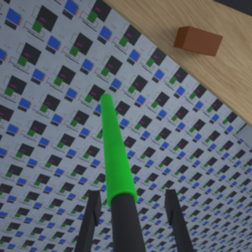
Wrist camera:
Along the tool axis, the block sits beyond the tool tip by 25.4 cm.
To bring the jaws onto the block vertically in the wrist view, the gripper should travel 9.6 cm up.
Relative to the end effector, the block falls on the right.
